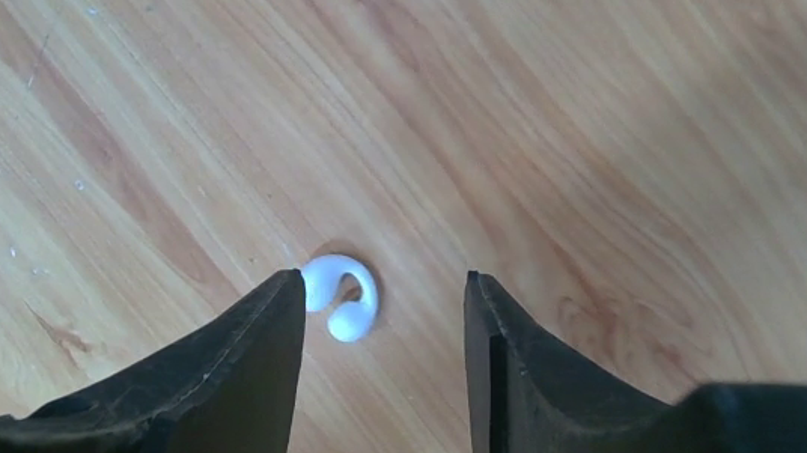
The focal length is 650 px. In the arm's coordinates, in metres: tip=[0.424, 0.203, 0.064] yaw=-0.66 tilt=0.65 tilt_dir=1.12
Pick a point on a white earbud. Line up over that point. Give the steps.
White earbud: at (353, 318)
Where the gripper would land: (409, 231)
Error right in the image ≈ -0.016 m
Error up in the image ≈ -0.026 m
Image right, in the arm's axes = (cos(yaw), sin(yaw)) = (cos(-0.66), sin(-0.66)) = (0.790, -0.613)
Image up, in the arm's axes = (-sin(yaw), cos(yaw)) = (0.613, 0.790)
Move = error right × image right + error up × image up = -0.016 × (0.790, -0.613) + (-0.026) × (0.613, 0.790) = (-0.029, -0.011) m
Goal = tip + move = (0.424, 0.203) + (-0.029, -0.011) = (0.395, 0.192) m
Length of the move = √((-0.029)² + (-0.011)²) = 0.031 m
Already lined up (within 0.02 m)? 0.031 ≥ 0.02, so no
